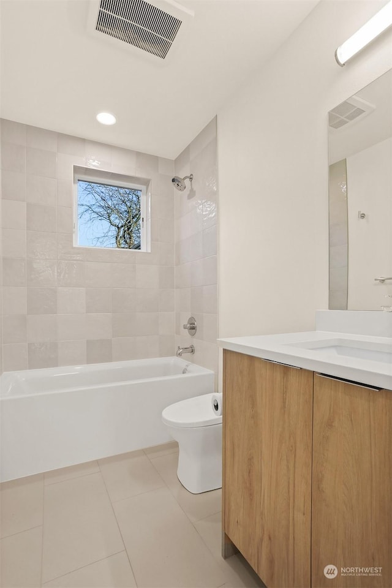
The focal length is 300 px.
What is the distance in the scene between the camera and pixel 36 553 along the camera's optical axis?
1.25m

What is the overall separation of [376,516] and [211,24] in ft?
7.15

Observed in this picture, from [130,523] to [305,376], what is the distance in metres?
1.21

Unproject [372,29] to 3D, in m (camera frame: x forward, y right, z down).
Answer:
(1.20, 0.71, -1.07)

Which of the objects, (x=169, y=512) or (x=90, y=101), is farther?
(x=90, y=101)

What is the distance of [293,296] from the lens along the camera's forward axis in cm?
165

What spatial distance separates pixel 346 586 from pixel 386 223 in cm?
115

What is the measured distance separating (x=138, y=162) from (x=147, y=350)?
73.4 inches

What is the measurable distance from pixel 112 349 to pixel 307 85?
2447 millimetres

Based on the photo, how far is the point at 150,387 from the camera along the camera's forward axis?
7.20 ft

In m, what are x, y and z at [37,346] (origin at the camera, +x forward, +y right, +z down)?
(2.51, -1.33, 0.44)

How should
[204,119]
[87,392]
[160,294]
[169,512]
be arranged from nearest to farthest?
[169,512] < [87,392] < [204,119] < [160,294]

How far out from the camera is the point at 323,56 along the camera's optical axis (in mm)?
1468

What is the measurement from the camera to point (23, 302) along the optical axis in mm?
2475

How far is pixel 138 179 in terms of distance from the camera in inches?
120

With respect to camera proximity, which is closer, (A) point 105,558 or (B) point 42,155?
(A) point 105,558

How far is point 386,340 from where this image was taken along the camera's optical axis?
110cm

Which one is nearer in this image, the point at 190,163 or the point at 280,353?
the point at 280,353

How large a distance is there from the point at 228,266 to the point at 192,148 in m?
1.29

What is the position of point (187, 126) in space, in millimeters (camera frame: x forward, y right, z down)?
(2537, -70, -1425)

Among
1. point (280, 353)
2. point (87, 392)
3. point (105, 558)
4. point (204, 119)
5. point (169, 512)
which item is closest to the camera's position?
point (280, 353)

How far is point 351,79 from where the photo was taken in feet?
4.35

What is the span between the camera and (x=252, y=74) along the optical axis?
199 centimetres
